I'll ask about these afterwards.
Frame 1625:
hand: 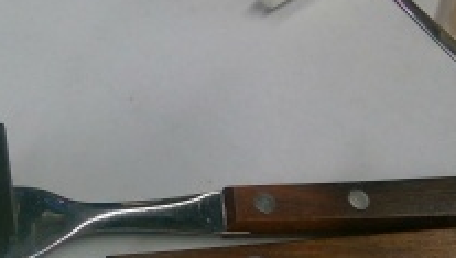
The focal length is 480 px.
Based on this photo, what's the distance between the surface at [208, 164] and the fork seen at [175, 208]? ~2.1 centimetres.
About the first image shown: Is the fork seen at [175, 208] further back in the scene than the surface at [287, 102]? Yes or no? No.
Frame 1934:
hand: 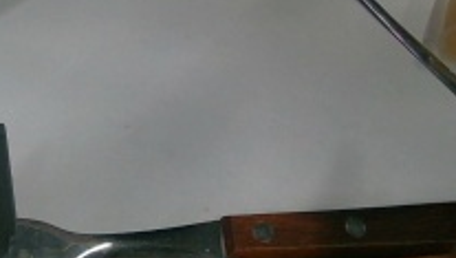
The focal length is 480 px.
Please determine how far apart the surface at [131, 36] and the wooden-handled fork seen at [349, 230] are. ~10.9 centimetres.
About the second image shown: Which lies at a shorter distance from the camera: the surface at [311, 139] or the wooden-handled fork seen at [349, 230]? The wooden-handled fork seen at [349, 230].
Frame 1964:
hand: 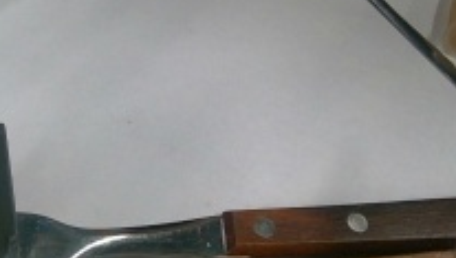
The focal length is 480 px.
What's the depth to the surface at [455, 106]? ~18.5 centimetres.
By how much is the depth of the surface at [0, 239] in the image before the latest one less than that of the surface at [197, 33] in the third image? 10.8 centimetres.
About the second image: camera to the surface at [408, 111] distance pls ~18.3 centimetres.
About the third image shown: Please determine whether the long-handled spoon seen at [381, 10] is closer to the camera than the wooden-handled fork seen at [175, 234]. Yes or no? No.
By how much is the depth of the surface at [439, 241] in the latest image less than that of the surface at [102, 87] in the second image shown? 3.2 centimetres.
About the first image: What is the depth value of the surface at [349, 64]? ~18.2 centimetres.
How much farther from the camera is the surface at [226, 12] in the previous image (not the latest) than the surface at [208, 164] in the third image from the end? 5.6 centimetres.
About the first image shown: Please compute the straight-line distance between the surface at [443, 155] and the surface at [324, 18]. ~7.1 centimetres.
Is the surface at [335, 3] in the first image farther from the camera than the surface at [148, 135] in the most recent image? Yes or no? Yes.
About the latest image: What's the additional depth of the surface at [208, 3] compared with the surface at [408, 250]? ~6.7 centimetres.
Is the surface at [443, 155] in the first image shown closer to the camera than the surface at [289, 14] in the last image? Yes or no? Yes.
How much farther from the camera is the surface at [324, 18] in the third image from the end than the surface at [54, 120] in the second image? 3.9 centimetres.
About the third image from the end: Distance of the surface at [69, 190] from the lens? ~13.7 centimetres.
